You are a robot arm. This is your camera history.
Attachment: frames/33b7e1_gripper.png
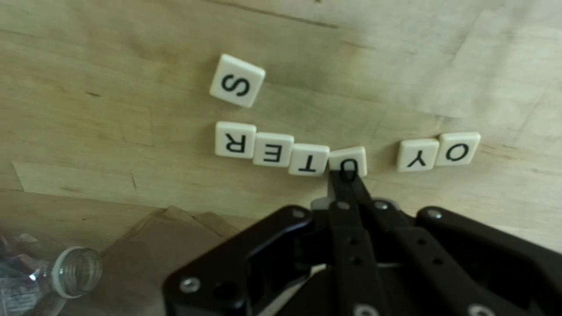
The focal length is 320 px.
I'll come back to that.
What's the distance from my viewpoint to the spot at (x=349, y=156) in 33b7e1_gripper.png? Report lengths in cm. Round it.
16
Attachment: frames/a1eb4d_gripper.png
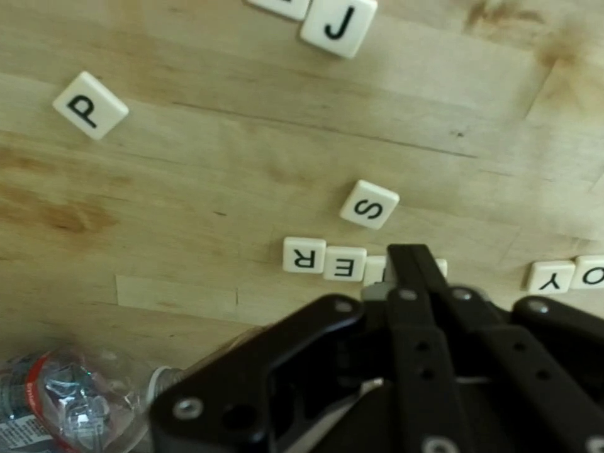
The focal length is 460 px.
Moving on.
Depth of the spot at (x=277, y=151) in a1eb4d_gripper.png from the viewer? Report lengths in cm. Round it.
18
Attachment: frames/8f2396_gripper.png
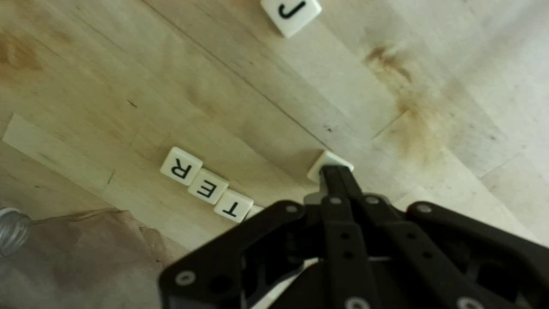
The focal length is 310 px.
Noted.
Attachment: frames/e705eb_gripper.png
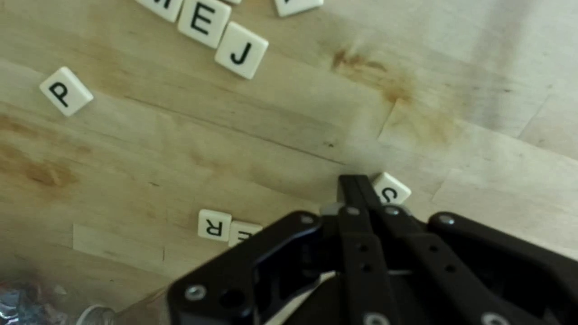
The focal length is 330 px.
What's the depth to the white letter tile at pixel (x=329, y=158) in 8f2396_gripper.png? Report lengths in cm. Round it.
17
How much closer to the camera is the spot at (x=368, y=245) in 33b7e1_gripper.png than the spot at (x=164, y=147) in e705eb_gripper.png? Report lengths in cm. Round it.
8
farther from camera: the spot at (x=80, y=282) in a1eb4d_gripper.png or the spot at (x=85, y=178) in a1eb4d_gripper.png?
spot at (x=80, y=282) in a1eb4d_gripper.png
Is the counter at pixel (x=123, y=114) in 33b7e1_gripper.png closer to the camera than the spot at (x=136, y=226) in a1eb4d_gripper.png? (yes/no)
Yes.
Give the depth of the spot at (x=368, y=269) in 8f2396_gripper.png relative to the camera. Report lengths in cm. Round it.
8
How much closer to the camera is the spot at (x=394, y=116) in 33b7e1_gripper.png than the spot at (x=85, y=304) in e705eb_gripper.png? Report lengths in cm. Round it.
9
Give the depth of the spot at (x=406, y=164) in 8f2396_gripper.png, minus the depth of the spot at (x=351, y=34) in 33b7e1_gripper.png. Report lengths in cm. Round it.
4
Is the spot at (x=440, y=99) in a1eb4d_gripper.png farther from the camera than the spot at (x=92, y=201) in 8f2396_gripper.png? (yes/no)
No.
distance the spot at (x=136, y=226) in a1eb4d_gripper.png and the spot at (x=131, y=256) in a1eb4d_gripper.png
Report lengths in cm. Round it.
2
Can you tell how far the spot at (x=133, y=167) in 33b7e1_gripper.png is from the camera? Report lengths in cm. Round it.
17
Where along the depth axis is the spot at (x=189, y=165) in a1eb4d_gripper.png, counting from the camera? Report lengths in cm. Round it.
18
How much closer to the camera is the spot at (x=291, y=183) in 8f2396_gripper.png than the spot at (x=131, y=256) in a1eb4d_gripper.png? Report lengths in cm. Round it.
4
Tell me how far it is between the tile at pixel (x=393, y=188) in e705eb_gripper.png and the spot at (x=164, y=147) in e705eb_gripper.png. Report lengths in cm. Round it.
12
